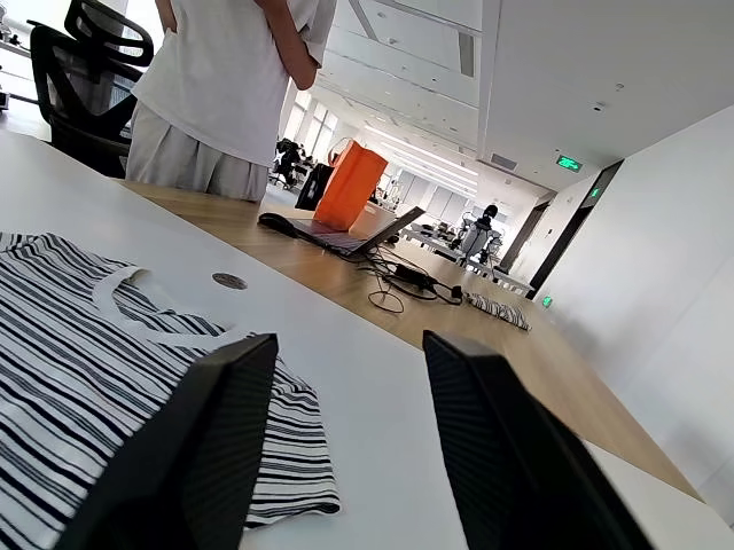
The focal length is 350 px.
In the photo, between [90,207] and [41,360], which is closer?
[41,360]

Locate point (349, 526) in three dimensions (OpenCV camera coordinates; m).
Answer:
(-0.009, 0.132, 0.203)

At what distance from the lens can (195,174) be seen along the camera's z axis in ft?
2.897

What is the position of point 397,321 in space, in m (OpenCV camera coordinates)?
(0.058, 0.038, 0.601)

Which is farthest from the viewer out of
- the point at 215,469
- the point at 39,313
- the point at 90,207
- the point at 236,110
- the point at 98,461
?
the point at 236,110

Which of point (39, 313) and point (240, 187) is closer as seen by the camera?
point (39, 313)

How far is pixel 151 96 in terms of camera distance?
0.834 m

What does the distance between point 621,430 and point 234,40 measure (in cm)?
116.4

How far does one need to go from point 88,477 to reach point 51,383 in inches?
2.79

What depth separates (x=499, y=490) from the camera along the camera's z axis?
0.063 metres

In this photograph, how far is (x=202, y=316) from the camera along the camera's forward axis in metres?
0.337

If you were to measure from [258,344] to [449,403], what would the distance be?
49 millimetres

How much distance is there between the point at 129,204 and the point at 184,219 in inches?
3.19

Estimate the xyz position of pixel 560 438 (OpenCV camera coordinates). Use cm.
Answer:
(3.4, 2.4, 6.1)

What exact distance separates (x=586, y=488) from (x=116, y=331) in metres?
0.303

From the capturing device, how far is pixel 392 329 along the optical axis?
21.78 inches

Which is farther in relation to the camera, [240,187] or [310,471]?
[240,187]

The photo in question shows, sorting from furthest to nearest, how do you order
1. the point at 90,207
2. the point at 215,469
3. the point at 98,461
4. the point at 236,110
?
the point at 236,110 > the point at 90,207 > the point at 98,461 > the point at 215,469

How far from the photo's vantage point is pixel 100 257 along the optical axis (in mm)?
356

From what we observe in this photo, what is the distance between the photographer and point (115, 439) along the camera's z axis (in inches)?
7.49

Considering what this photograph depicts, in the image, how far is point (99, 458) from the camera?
178 millimetres

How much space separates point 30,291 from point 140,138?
760mm

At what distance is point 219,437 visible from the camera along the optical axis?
0.212ft
